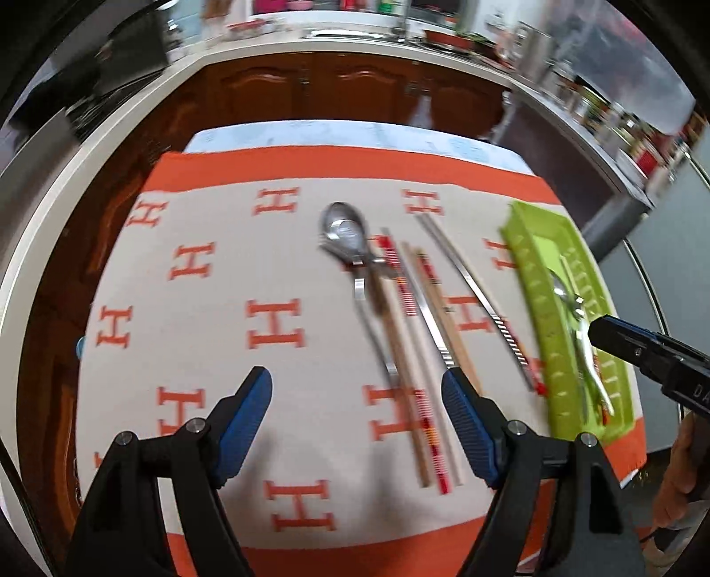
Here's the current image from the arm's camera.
Compute the depth of the surface at <555, 405> in camera coordinates.
A. 19.9 cm
B. 31.0 cm
A. 19.9 cm
what's the real distance the surface at <351, 124> to the surface at <359, 414>
A. 24.5 cm
B. 45.4 cm
B. 45.4 cm
What depth would a depth sensor at the camera report for the surface at <215, 268>?
A. 76.6 cm
B. 137.1 cm
C. 23.9 cm
D. 42.8 cm
C. 23.9 cm
Who is nearer to the camera, the surface at <351, 124> or the surface at <359, 414>?
A. the surface at <359, 414>
B. the surface at <351, 124>
A. the surface at <359, 414>
Check: the surface at <298, 153> nearer than 10 cm to camera?
A. No
B. Yes
A. No
So how far away from us is the surface at <460, 113> in this picture?
A. 81.1 cm
B. 41.9 cm
A. 81.1 cm
